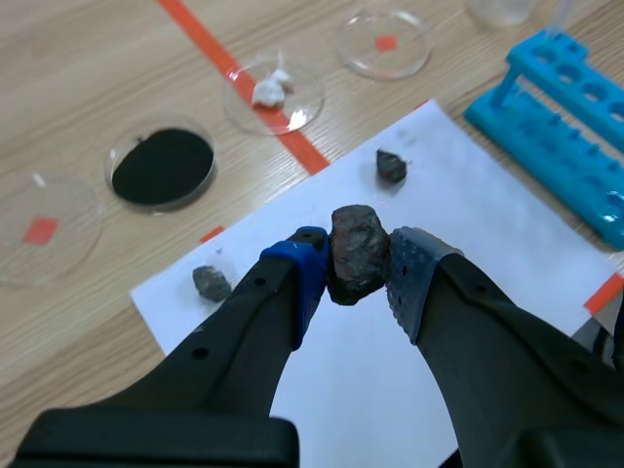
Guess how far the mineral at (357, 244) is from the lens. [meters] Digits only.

0.144

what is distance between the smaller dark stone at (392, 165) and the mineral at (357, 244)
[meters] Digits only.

0.166

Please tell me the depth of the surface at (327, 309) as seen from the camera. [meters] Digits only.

0.264

